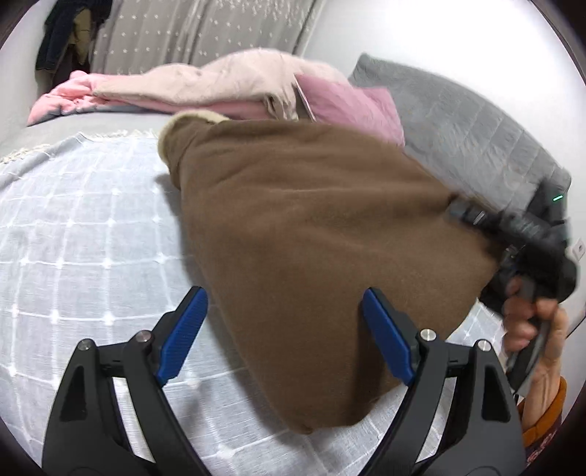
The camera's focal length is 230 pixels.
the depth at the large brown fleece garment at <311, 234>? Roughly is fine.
about 13 centimetres
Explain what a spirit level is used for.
A spirit level is used to check whether a surface is perfectly horizontal or vertical.
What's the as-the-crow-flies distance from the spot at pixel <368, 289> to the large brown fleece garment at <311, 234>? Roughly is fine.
about 5 centimetres
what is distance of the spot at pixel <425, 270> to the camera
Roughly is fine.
about 12 centimetres
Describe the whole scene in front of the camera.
A large piece of brown fabric is held up above a bed with a pale patterned sheet. Pink bedding and a grey quilted pillow lie towards the far end, near a grey headboard. Black gripper jaws with blue tips reach in from the bottom, and another gripper device is held by a hand on the right.
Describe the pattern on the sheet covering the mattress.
Faint grey geometric print on white
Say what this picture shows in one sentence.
A brown piece of fabric is being held up over a bed, with a hand-held black gripper device at the right.
